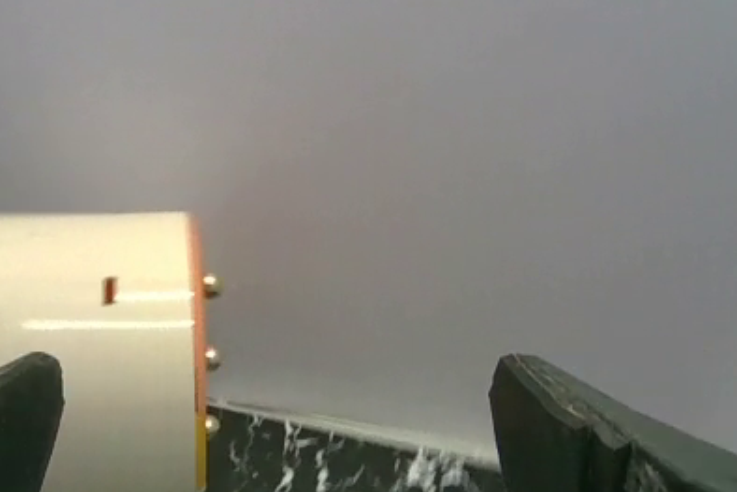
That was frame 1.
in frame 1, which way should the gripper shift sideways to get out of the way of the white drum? right
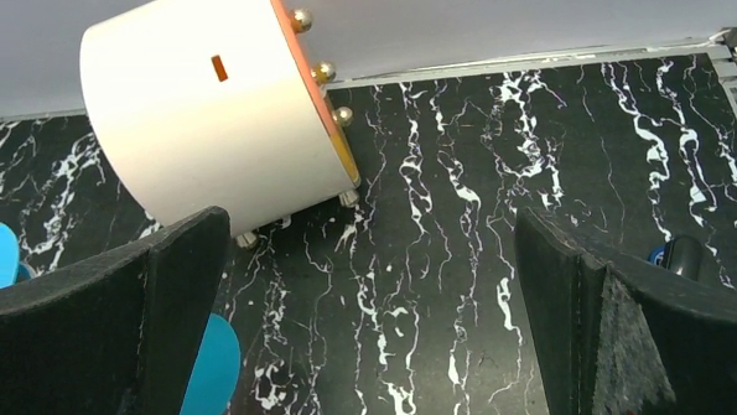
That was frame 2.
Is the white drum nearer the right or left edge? left
